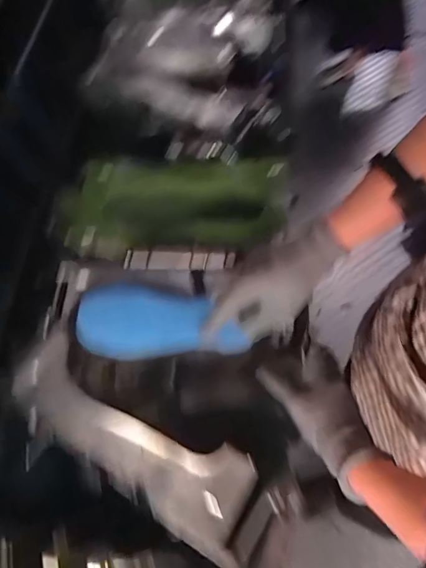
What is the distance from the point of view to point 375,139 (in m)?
2.13

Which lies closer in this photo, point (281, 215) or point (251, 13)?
point (281, 215)

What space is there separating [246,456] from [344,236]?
0.28m

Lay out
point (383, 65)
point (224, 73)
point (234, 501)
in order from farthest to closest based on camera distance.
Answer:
point (383, 65), point (224, 73), point (234, 501)

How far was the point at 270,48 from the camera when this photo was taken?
0.90 metres

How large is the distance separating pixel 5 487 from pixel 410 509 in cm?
60.3

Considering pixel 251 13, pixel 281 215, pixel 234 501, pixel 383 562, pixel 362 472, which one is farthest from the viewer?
pixel 383 562

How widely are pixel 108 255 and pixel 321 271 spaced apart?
0.34 m

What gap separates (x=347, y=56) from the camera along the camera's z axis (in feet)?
6.72

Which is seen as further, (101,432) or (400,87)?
(400,87)

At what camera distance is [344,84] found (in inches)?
79.65

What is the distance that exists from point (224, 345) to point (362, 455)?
0.19m

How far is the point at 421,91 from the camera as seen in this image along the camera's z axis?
84.49 inches

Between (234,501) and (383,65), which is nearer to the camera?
(234,501)

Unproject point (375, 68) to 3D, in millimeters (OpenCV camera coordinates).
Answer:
(798, -1058, 2006)

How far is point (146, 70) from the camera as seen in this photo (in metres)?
0.83

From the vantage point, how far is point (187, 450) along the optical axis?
0.48m

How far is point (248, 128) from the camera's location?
0.77m

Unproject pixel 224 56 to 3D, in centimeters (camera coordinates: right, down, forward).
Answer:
(2.4, -47.4, 85.1)

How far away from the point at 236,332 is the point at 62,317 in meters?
0.26

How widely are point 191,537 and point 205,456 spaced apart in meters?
0.08

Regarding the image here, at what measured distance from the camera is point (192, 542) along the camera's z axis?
452 millimetres

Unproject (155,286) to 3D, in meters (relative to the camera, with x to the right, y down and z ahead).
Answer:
(-0.081, 0.003, 0.577)
